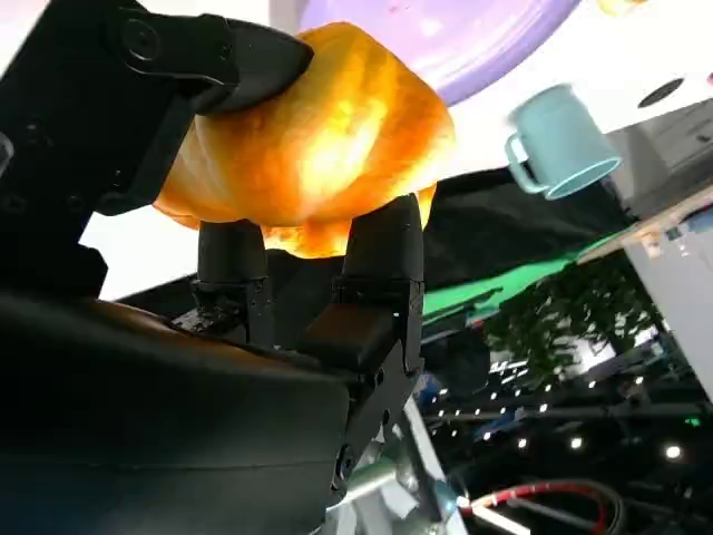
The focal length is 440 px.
(1) Where in the image can you see a mug?
Solution: x=558, y=144
(2) At what distance from the camera does the surface at x=687, y=389 appear? Tell me briefly.
Solution: Looking through the camera, the surface at x=687, y=389 is about 4.55 meters away.
